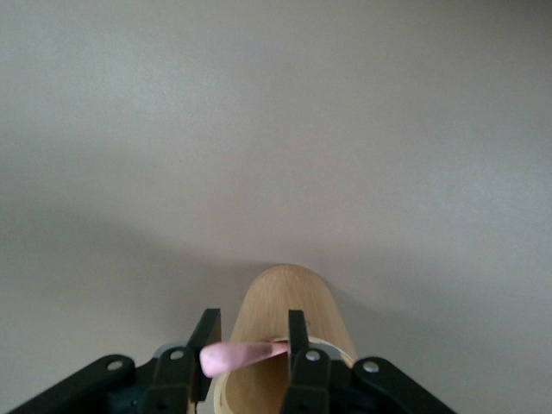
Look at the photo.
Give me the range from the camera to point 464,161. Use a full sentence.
The distance between the lens and point 464,161 is 11.1 inches.

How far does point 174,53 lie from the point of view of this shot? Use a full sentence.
The estimated depth of point 174,53 from the camera is 10.8 inches.

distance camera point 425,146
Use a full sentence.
Point 425,146 lies at roughly 11.1 inches from the camera.

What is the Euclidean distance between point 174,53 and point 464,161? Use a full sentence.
Going straight from point 174,53 to point 464,161 covers 10.2 inches.

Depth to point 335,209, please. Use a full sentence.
The distance from the camera to point 335,209 is 11.3 inches.

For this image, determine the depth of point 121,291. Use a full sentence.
From where the picture was taken, point 121,291 is about 11.8 inches away.

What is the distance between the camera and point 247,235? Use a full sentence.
The camera sees point 247,235 at a depth of 11.5 inches.

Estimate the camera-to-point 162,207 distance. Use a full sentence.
The distance between the lens and point 162,207 is 11.4 inches.

